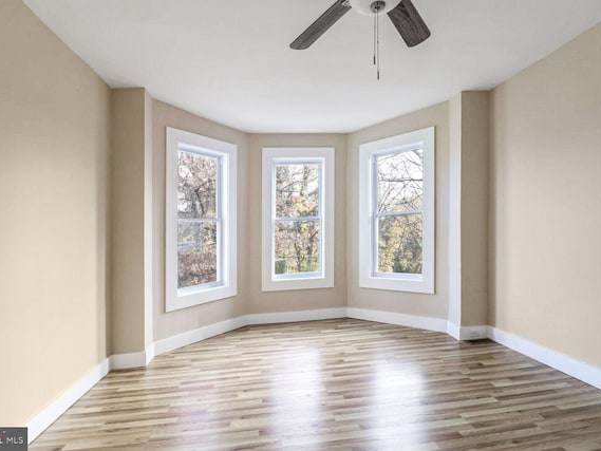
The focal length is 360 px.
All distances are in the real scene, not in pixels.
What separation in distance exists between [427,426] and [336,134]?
3.58 m

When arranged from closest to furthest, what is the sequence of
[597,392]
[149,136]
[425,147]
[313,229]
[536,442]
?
[536,442] < [597,392] < [149,136] < [425,147] < [313,229]

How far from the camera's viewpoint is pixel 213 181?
424 centimetres

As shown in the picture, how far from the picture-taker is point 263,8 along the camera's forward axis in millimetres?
2095

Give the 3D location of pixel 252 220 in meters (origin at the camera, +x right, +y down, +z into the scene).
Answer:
(-0.61, -0.07, 4.58)

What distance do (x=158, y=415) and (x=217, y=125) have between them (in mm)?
3049

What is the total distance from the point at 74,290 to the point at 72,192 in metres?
0.70

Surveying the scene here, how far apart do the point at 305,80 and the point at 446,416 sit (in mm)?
2727

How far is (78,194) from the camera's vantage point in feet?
8.46

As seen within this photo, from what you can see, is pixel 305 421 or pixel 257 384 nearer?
pixel 305 421

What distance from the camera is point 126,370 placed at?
3.08m

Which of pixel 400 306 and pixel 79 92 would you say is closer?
pixel 79 92

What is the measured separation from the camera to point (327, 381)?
9.09 ft

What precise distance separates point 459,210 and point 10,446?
12.6 feet

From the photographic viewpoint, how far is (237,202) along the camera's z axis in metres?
4.39

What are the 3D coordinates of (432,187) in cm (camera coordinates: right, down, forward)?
(147, -42, 402)

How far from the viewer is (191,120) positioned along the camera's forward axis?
384 cm

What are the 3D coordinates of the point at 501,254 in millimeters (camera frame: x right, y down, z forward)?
(1947, 277, 3522)

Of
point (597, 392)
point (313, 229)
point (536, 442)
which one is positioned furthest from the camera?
point (313, 229)

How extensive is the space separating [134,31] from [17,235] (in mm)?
1439

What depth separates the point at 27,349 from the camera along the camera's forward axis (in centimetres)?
202

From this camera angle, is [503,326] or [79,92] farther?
[503,326]

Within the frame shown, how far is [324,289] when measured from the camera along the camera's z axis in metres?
4.79
